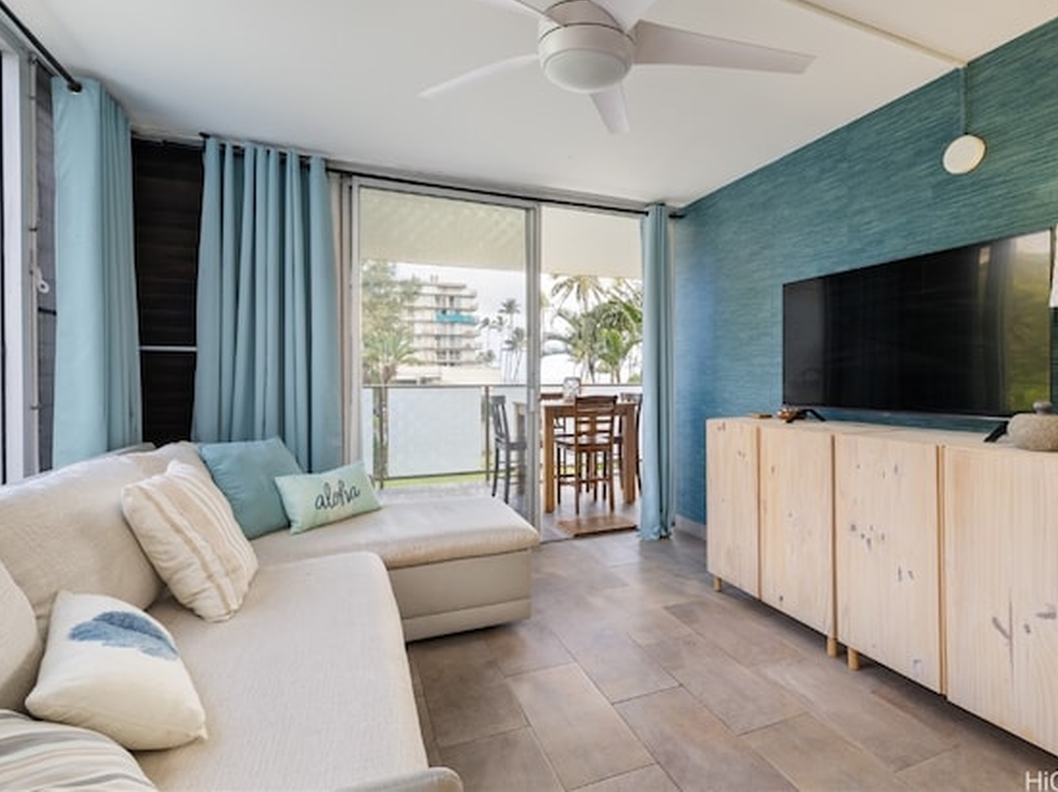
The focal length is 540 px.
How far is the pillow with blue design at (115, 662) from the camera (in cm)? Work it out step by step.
Opposite edges: (36, 677), (207, 735)
Real size ≈ 32.7 cm
Apparent size = √((207 - 36)² + (735 - 677)²) = 181 px
Distance = focal length · real size / apparent size = 540 · 32.7 / 181 = 97.6 cm
